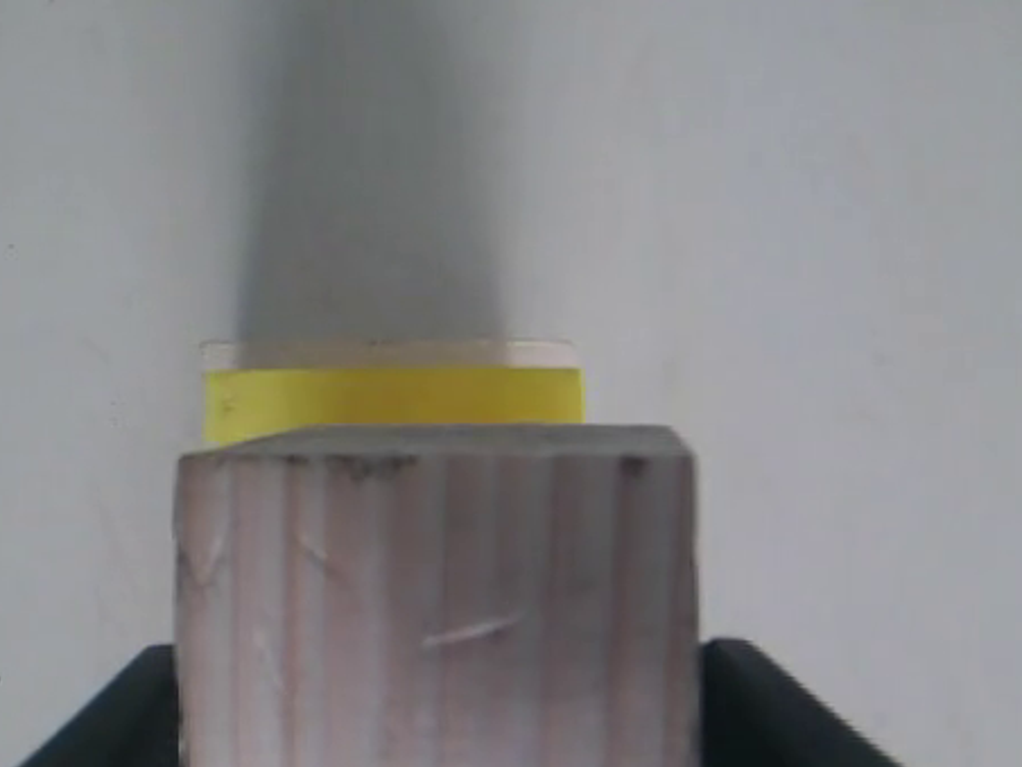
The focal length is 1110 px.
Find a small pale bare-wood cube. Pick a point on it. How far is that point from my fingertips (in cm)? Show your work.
Where the fingertips would meet: at (448, 729), depth ≈ 12.0 cm
Small pale bare-wood cube: at (439, 641), depth ≈ 10.0 cm
Ahead = object depth − fingertip depth = 10.0 − 12.0 = -2.0 cm
Right of the fingertips ≈ -0.1 cm
Down from the fingertips ≈ -1.3 cm
Straight-line distance = √(ahead² + right² + down²) = √((-2.0)² + (-0.1)² + (-1.3)²) = 2.4 cm
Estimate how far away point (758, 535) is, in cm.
31.5
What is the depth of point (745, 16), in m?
0.332
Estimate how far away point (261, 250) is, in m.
0.316
